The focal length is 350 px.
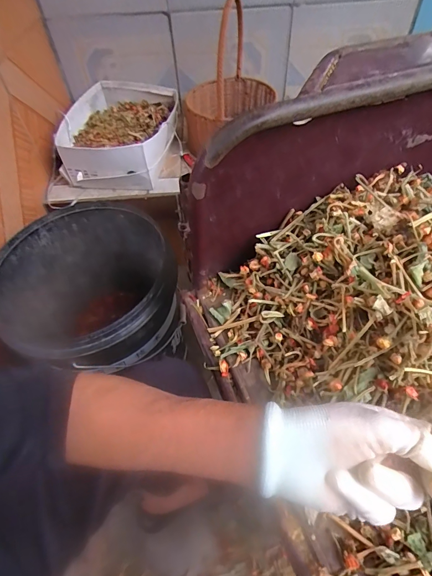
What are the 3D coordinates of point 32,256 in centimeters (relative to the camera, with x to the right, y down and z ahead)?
(-34.1, -5.8, 64.3)

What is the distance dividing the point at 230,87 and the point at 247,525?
1009 millimetres

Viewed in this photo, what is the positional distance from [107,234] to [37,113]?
0.303 meters

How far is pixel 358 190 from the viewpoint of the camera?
406mm

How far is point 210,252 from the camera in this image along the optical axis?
414 mm

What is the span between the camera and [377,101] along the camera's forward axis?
323mm

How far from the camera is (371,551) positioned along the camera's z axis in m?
0.279

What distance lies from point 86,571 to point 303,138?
29.74 inches

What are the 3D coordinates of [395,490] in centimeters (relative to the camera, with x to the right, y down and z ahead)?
(11.3, 12.7, 21.7)

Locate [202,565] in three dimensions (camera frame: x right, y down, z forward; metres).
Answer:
(-0.024, 0.484, 0.604)

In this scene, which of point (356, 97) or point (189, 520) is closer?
point (356, 97)

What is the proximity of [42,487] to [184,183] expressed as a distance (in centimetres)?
34.1

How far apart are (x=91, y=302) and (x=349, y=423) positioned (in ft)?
2.238

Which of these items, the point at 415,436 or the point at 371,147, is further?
the point at 371,147

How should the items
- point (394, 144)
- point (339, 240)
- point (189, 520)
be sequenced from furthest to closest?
point (189, 520) > point (394, 144) > point (339, 240)

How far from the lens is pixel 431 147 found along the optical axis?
1.438 ft

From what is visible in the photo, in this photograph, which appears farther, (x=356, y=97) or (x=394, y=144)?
(x=394, y=144)

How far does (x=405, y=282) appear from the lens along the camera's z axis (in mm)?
320

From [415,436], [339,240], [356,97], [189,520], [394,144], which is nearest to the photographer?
[415,436]

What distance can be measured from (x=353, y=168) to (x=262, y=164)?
133 mm

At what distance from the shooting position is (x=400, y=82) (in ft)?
1.034

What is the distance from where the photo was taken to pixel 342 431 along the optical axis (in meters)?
0.221

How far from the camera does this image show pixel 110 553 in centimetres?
61.4
